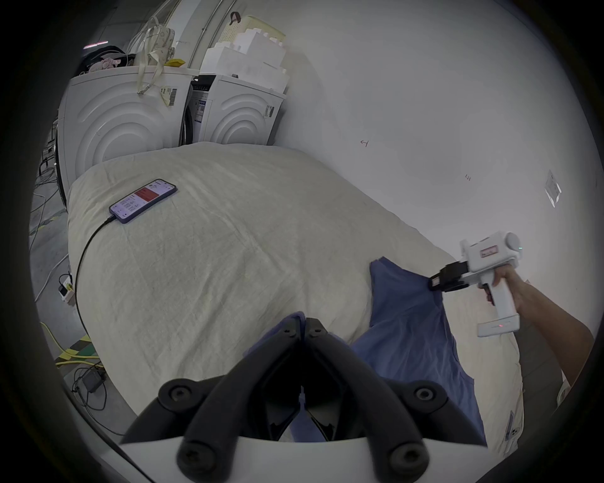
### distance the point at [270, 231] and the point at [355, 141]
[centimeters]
My estimate is 93.3 cm.

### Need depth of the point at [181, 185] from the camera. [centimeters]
It's about 36.9 cm away.

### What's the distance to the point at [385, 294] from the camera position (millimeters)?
The depth is 351 mm.

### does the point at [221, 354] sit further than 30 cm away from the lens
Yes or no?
No.

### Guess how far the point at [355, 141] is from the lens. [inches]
Its depth is about 38.0 in.

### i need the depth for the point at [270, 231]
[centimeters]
Maybe 37.5 cm.

